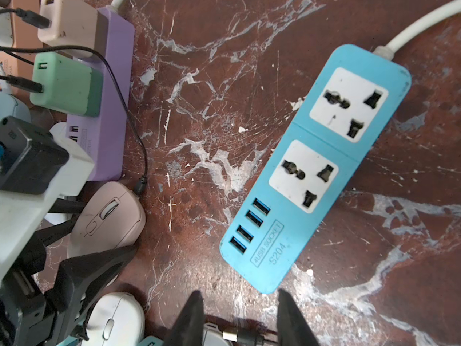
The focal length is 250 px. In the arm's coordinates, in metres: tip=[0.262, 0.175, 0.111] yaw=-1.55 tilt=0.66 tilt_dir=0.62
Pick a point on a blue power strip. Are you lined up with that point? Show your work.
Blue power strip: at (313, 168)
Spot straight below the gripper: (284, 250)
Gap right in the picture ≈ 0.019 m
Gap up in the picture ≈ 0.051 m
Picture right, in the arm's axes = (cos(yaw), sin(yaw)) = (cos(-1.55), sin(-1.55)) = (0.021, -1.000)
Picture up, in the arm's axes = (-sin(yaw), cos(yaw)) = (1.000, 0.021)
Move = gap right * picture right + gap up * picture up = 0.019 * (0.021, -1.000) + 0.051 * (1.000, 0.021) = (0.051, -0.018) m
Goal = tip + move = (0.262, 0.175) + (0.051, -0.018) = (0.313, 0.157) m
Length of the move = sqrt(0.051^2 + (-0.018)^2) = 0.054 m
Lined up (within 0.02 m)? 0.054 >= 0.02, so no
